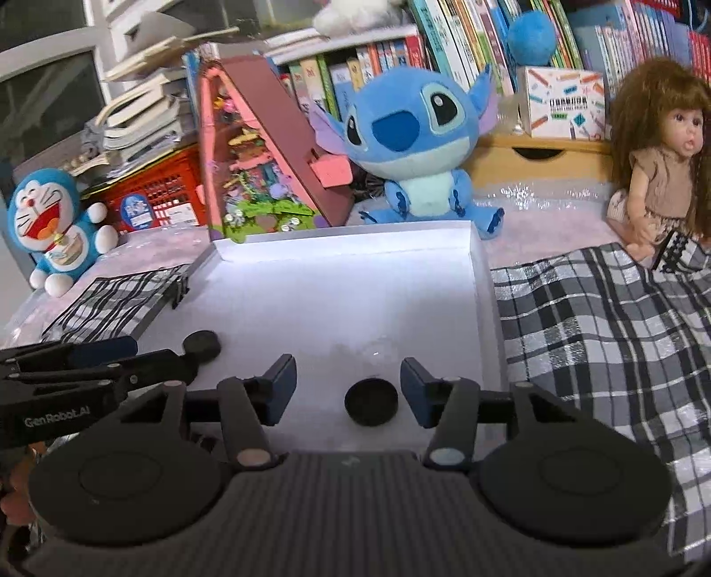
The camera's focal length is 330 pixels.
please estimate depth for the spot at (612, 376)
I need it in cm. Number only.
16.4

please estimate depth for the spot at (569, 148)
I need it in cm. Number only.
33.9

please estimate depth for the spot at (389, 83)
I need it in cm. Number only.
28.5

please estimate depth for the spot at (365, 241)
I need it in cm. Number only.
33.3

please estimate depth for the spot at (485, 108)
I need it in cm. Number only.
30.4

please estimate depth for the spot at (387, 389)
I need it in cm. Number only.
20.0

